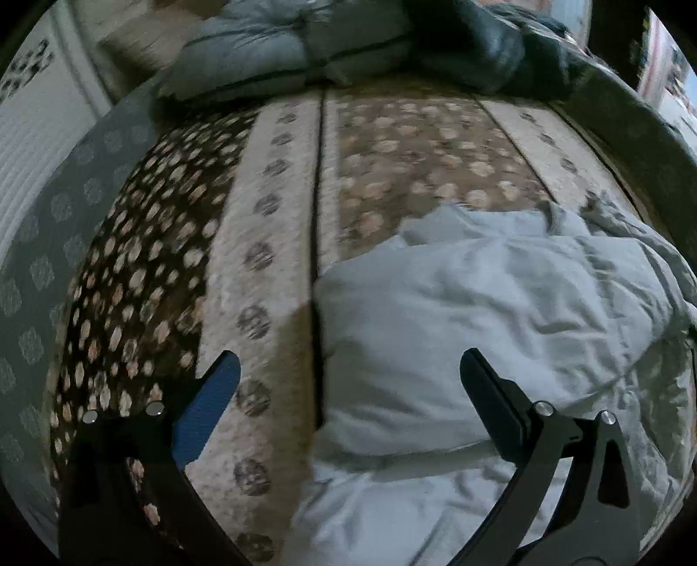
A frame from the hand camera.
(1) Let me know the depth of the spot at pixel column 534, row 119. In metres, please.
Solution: 0.50 metres.
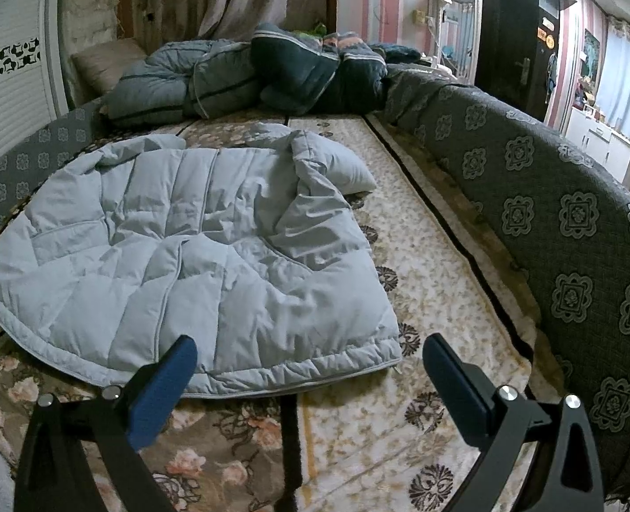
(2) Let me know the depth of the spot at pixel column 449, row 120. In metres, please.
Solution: 0.57 metres.
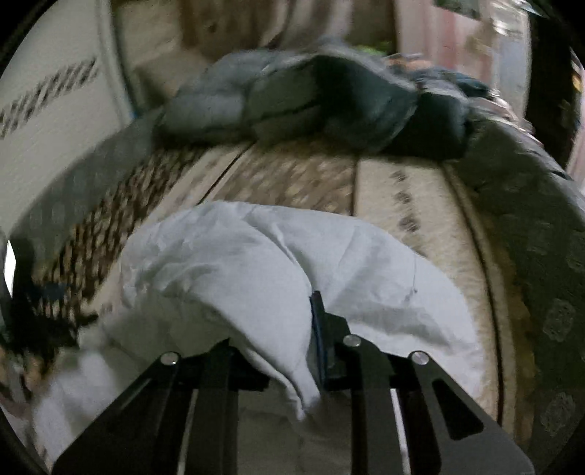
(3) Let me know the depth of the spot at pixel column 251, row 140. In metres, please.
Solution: 0.85 metres.
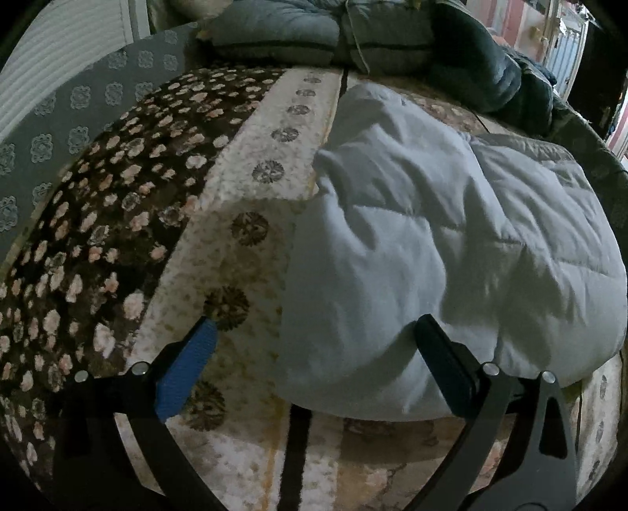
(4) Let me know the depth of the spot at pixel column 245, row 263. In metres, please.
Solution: 0.25 metres.
